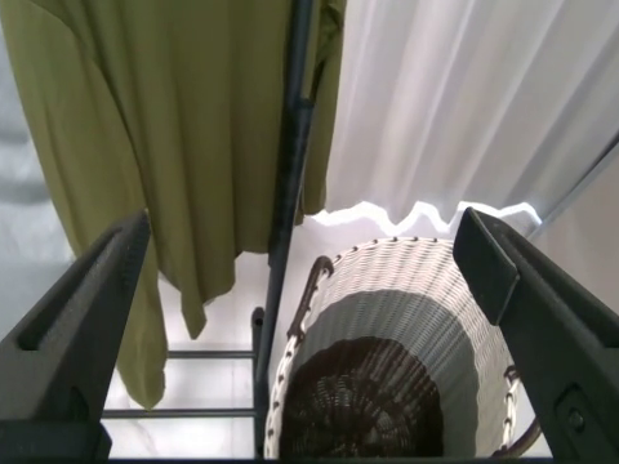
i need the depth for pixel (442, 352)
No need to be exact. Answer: 89 cm or so.
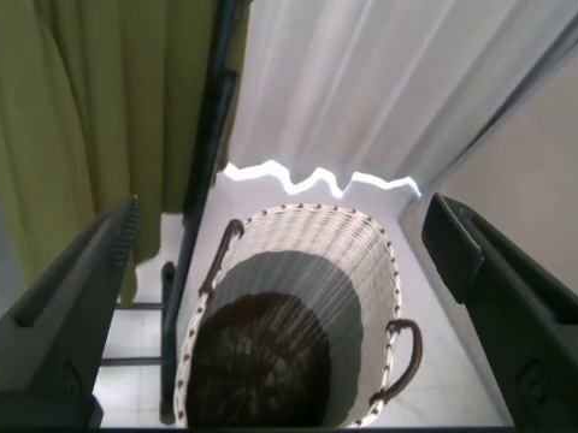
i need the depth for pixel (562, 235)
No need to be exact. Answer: 105 cm or so.
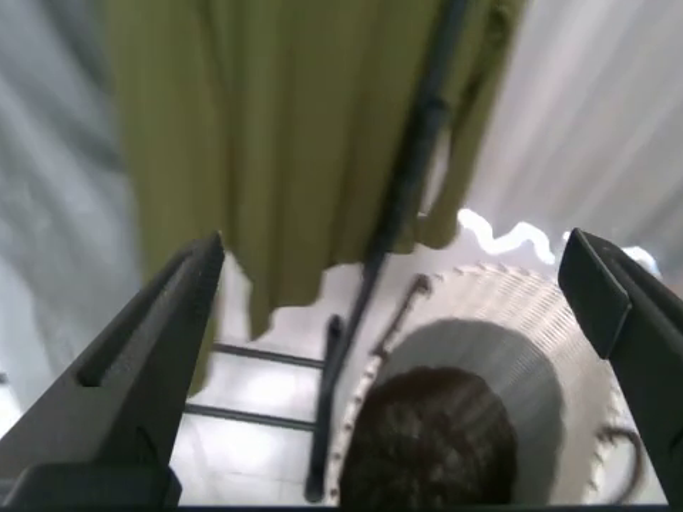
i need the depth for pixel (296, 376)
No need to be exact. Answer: 103 cm or so.
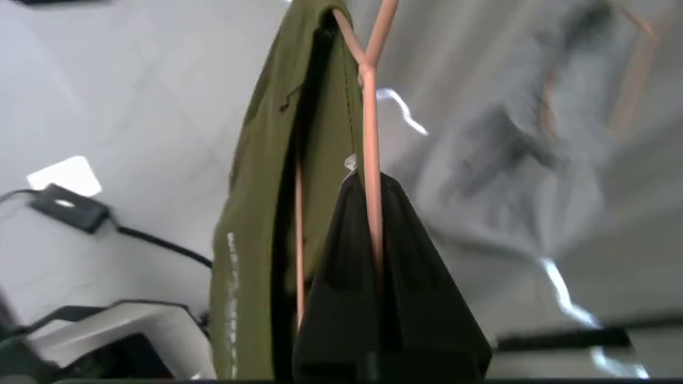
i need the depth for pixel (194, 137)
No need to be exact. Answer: 134 cm or so.
